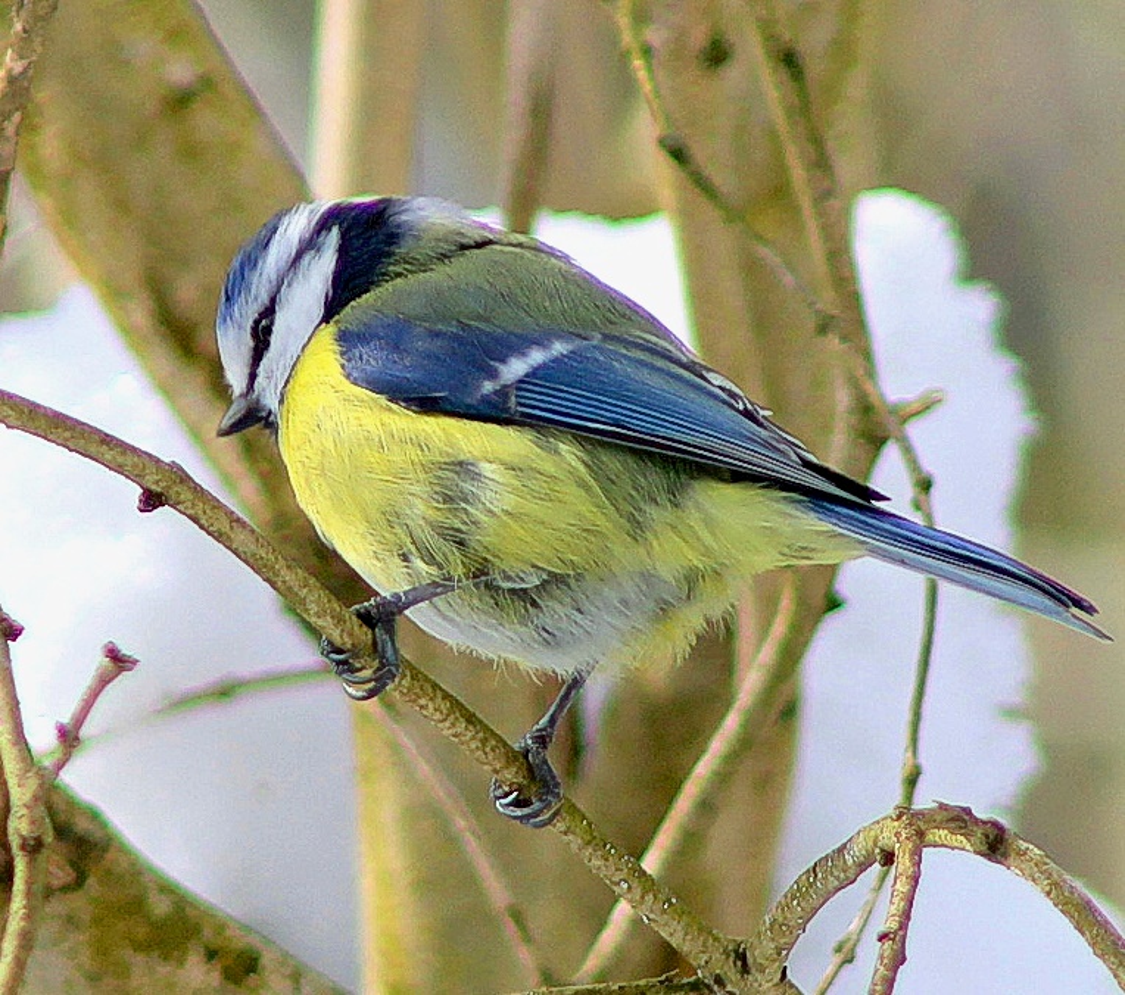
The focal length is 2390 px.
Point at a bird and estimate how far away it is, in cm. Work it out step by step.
Pixel: (533, 455)
Opposite edges: (224, 308), (1100, 632)
Size in the image = √((1100 - 224)² + (632 - 308)²) = 934 px
True size ≈ 11.2 cm
Depth = focal length · true size / size in the image = 2390 · 11.2 / 934 = 28.7 cm
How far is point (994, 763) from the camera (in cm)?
36.5
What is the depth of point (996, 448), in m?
0.39
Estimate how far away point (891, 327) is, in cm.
39.1
